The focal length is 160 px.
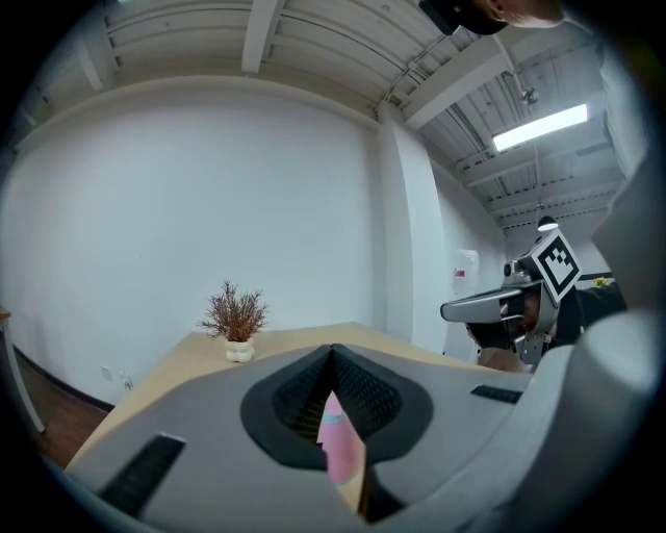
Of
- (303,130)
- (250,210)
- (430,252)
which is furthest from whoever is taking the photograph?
(430,252)

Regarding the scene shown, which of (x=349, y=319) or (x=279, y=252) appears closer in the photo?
(x=279, y=252)

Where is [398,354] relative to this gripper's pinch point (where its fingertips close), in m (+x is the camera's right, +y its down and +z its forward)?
(0.258, 0.313, 0.468)

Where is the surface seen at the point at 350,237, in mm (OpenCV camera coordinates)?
(118, -211, 1138)

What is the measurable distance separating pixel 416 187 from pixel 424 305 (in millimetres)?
1074

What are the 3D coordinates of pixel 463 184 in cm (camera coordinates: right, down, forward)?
(289.8, -183.6, 269.1)

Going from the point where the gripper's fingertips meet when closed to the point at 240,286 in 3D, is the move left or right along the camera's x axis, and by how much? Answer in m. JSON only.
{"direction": "left", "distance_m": 0.525}

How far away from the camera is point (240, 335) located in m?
0.48

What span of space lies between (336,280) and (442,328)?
1.22 metres

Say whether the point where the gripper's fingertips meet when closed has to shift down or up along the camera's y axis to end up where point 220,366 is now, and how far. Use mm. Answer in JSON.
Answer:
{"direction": "down", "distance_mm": 298}

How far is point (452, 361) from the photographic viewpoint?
0.44 meters

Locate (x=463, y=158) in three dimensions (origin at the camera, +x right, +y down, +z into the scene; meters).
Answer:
(2.729, -2.278, 2.355)

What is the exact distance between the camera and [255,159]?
82.0cm

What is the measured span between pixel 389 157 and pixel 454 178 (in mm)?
2301

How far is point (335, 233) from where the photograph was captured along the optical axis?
1080 mm

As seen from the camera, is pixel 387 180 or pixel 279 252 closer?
pixel 279 252

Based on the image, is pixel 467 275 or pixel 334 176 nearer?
pixel 334 176

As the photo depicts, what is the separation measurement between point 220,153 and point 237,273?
756mm

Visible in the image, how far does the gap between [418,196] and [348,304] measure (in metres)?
1.17

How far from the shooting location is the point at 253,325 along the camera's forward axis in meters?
0.52

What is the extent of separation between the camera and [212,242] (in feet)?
2.38

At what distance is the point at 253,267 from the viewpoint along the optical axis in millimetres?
829

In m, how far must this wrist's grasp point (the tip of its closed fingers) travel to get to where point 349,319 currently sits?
1.06

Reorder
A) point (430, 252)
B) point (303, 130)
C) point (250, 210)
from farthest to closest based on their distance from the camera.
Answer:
1. point (430, 252)
2. point (303, 130)
3. point (250, 210)

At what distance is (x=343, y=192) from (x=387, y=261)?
0.69m

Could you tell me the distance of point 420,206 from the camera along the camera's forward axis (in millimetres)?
1281

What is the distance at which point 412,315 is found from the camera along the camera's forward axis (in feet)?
3.67
